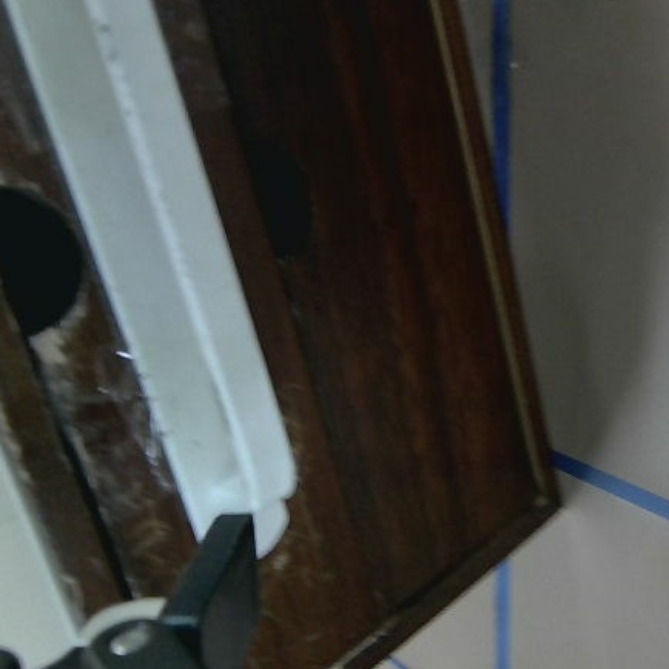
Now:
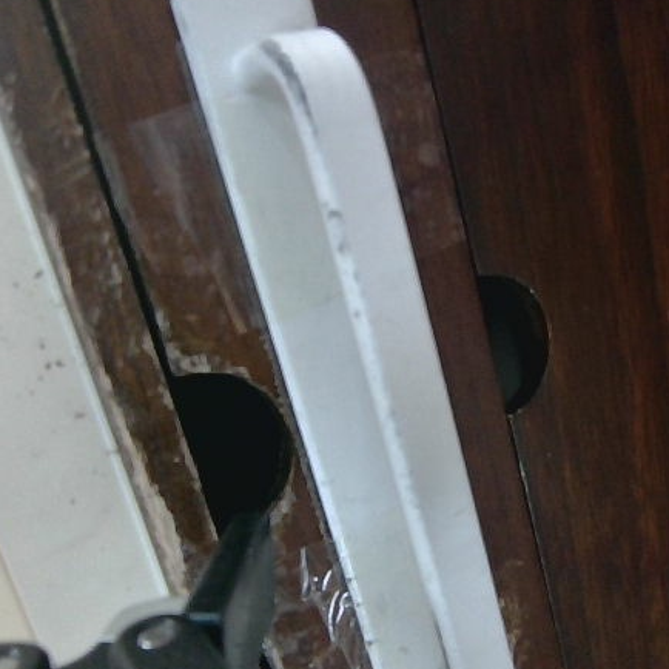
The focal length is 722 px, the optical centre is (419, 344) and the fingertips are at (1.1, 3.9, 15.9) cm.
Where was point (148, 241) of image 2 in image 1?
out of view
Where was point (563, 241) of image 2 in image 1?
[319, 121]
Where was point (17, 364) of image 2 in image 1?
out of view
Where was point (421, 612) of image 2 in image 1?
[210, 412]
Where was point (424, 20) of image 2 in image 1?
out of view
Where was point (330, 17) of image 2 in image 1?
out of view
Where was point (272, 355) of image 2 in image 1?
[60, 174]
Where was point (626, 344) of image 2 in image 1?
[378, 214]
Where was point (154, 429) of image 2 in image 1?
out of view
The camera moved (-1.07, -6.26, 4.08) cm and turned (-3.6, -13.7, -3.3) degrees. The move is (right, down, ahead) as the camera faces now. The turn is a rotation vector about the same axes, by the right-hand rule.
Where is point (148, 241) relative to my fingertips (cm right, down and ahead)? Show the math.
In image 1: out of view, so can't triangulate
Depth ≈ 14.6 cm
Right of the camera = (x − centre x) × depth ÷ focal length = (148 − 419) × 14.6 ÷ 722 = -5.5 cm
Down from the camera = (y − centre y) × depth ÷ focal length = (241 − 344) × 14.6 ÷ 722 = -2.1 cm
Offset = (right, down, depth) − fingertips = (-5.5, -2.1, 14.6) − (1.1, 3.9, 15.9) = (-6.6, -6.0, -1.3) cm
If I closed now, would that point be between the fingertips? no
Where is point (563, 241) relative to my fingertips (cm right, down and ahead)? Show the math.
In image 1: (319, 121)
Lens distortion: small
Without the rotation = (319, 121) rotated by (3.6, 13.7, 3.3) degrees = (507, 70)
Parallax in y = 70 − 241 = -171 px
Pixels from centre = 70 − 344 = -274 px
Depth = (focal length × move down − pixels from centre × move ahead) ÷ parallax = (722 × (-6.26) − (-274) × 4.08) ÷ (-171) = (-4519.72 − (-1117.92)) ÷ (-171) = -3401.8 ÷ (-171) = 19.9 cm
Right of the camera = (x − centre x) × depth ÷ focal length = (563 − 419) × 19.9 ÷ 722 = 4.0 cm
Down from the camera = (y − centre y) × depth ÷ focal length = (241 − 344) × 19.9 ÷ 722 = -2.8 cm
Offset = (right, down, depth) − fingertips = (4.0, -2.8, 19.9) − (1.1, 3.9, 15.9) = (2.9, -6.7, 4.0) cm
If I closed now, would that point be between the fingertips? no
